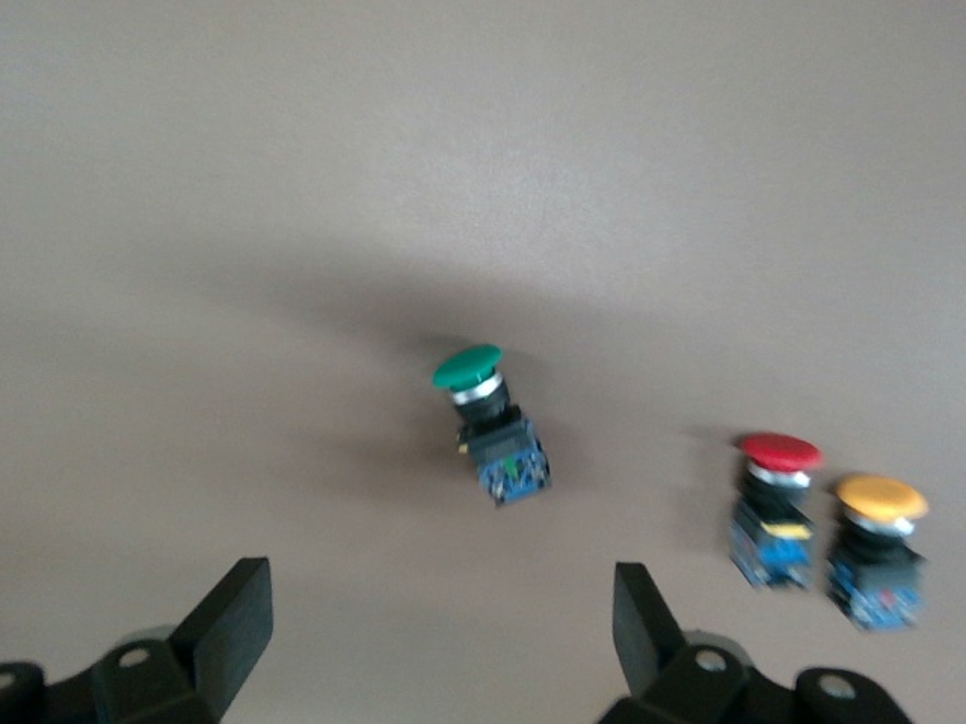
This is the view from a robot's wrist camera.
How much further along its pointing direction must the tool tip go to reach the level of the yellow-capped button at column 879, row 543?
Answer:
Roughly 14.4 centimeters
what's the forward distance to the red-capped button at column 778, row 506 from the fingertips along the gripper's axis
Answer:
Roughly 13.9 centimeters
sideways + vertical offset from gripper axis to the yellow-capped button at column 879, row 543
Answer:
Right by 22.6 centimeters; down by 5.6 centimeters
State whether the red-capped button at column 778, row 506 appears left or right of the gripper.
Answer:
Right
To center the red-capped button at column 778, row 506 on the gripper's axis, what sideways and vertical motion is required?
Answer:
Right by 16.6 centimeters; down by 3.2 centimeters
